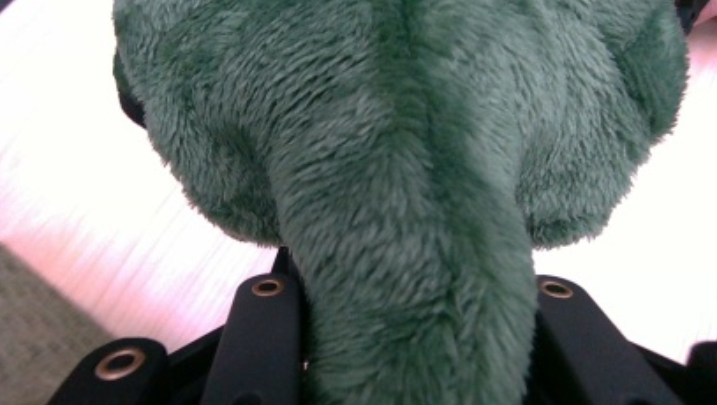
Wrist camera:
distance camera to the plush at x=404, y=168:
65 millimeters
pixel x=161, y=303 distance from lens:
252 millimeters
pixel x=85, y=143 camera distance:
286 millimeters
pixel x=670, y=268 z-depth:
261 millimeters
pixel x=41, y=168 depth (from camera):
280 millimeters
